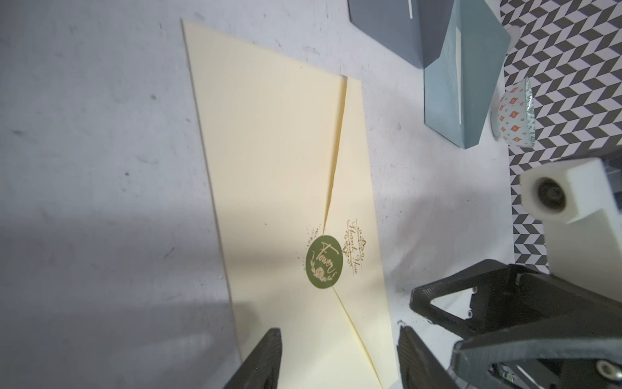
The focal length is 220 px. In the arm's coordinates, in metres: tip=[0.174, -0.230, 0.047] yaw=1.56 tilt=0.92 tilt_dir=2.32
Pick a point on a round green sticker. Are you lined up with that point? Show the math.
Round green sticker: at (325, 254)
Where the gripper would land if it went straight down: (289, 313)
Offset right in the picture ≈ 0.025 m
Offset up in the picture ≈ 0.028 m
Picture right, in the arm's axes = (cos(yaw), sin(yaw)) = (cos(1.56), sin(1.56)) = (0.011, 1.000)
Picture up, in the arm's axes = (-sin(yaw), cos(yaw)) = (-1.000, 0.011)
Move = offset right · picture right + offset up · picture up = 0.025 · (0.011, 1.000) + 0.028 · (-1.000, 0.011) = (-0.028, 0.025) m
New position = tip + move = (0.174, -0.230) + (-0.028, 0.025) = (0.146, -0.205) m
Distance to move = √((-0.028)² + 0.025²) = 0.038 m
Lined up (within 0.02 m)? 0.038 ≥ 0.02, so no
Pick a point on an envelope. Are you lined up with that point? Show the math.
Envelope: at (282, 118)
Where the gripper would land if it went straight down: (289, 313)
Offset right in the picture ≈ -0.009 m
Offset up in the picture ≈ 0.100 m
Picture right, in the arm's axes = (cos(yaw), sin(yaw)) = (cos(1.56), sin(1.56)) = (0.011, 1.000)
Picture up, in the arm's axes = (-sin(yaw), cos(yaw)) = (-1.000, 0.011)
Move = offset right · picture right + offset up · picture up = -0.009 · (0.011, 1.000) + 0.100 · (-1.000, 0.011) = (-0.100, -0.008) m
New position = tip + move = (0.174, -0.230) + (-0.100, -0.008) = (0.074, -0.238) m
Distance to move = √((-0.100)² + (-0.008)²) = 0.100 m
Lined up (within 0.02 m)? 0.100 ≥ 0.02, so no
